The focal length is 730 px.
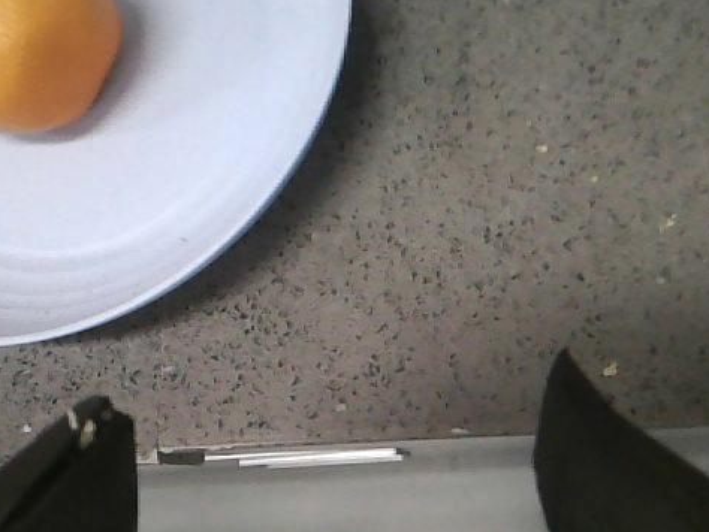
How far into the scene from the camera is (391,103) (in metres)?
0.255

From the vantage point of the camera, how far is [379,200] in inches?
9.64

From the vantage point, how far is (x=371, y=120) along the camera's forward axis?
25.4 cm

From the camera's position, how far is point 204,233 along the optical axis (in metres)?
0.243

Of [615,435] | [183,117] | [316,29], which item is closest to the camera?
[615,435]

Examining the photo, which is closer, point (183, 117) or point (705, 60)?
point (705, 60)

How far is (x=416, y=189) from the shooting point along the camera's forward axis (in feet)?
0.798

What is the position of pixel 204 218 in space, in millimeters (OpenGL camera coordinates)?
(-51, 16, -248)

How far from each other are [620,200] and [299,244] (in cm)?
10.1

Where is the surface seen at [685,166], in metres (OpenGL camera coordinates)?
(0.099, 0.030, -0.228)

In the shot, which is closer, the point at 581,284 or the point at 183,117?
the point at 581,284

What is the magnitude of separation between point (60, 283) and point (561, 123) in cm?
17.9

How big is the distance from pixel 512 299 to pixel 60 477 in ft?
0.531

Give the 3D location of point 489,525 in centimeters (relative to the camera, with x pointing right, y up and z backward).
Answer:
(3.7, -7.2, -21.0)

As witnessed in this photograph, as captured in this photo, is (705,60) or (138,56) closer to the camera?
(705,60)

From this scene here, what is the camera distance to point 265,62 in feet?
0.868

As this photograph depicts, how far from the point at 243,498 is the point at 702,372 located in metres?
0.137

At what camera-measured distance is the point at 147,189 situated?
0.264m

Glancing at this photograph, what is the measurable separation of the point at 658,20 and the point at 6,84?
213mm

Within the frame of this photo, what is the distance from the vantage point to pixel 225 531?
22.4 cm

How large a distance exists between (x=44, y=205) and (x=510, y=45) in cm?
17.9

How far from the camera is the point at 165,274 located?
0.759ft

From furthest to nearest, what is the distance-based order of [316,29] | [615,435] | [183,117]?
1. [183,117]
2. [316,29]
3. [615,435]
